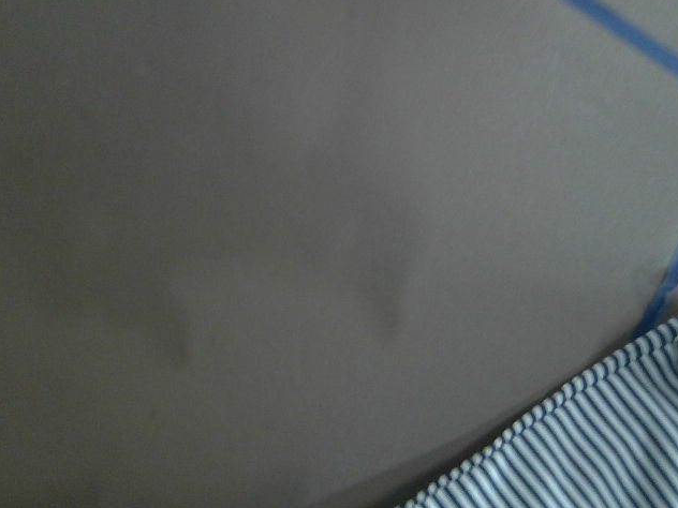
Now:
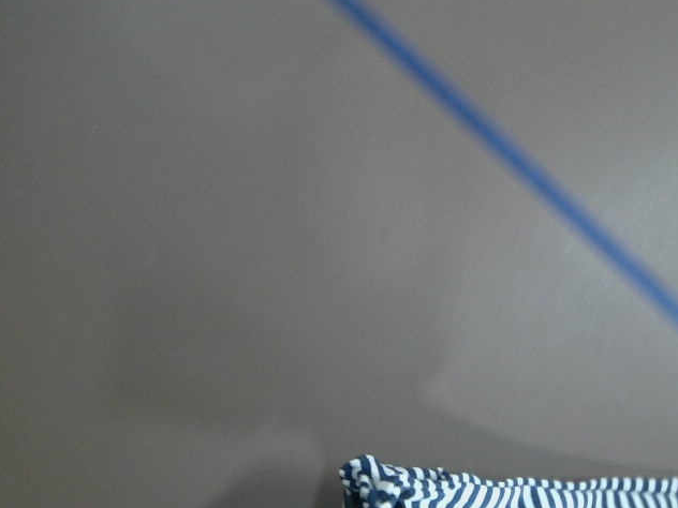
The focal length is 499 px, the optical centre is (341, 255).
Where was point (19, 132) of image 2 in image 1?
out of view
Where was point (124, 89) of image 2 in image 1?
out of view
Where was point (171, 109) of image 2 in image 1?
out of view
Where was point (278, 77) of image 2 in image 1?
out of view
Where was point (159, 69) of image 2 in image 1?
out of view
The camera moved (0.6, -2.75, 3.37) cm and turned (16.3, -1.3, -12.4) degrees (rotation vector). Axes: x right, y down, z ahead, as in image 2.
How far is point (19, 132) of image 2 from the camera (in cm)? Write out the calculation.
Same point in image 1: out of view, so can't triangulate
Estimated depth ~ 20.0 cm
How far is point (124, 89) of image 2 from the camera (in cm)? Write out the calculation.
Same point in image 1: out of view, so can't triangulate
Estimated depth ~ 21.1 cm
